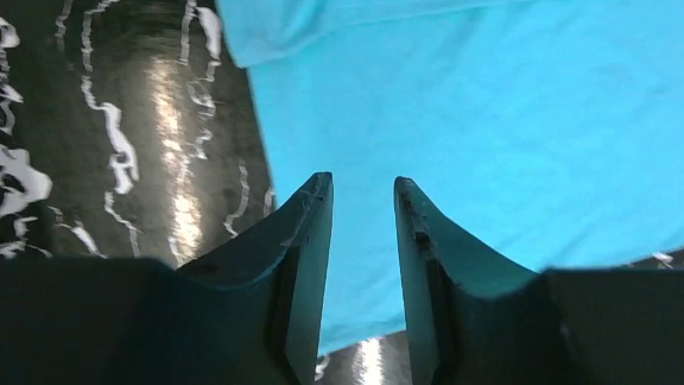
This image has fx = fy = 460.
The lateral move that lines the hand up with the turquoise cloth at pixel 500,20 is 8.0 cm to the right.
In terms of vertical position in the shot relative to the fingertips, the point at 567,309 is further down.
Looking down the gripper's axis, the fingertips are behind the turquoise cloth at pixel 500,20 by 14.5 cm.
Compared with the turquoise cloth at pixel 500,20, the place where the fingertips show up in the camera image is lower.
